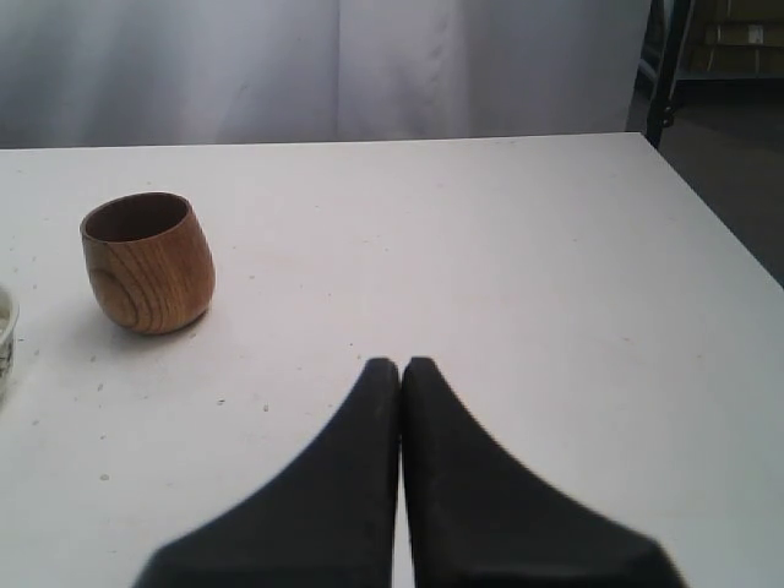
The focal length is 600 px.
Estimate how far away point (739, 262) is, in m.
0.502
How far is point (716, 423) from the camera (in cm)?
36.0
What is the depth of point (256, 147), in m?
0.683
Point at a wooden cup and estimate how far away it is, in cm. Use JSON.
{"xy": [148, 262], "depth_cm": 38.0}
